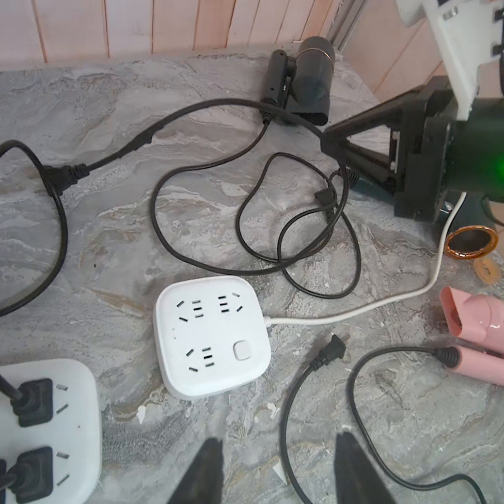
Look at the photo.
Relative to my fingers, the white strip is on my left.
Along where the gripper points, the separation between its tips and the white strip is seventeen centimetres.
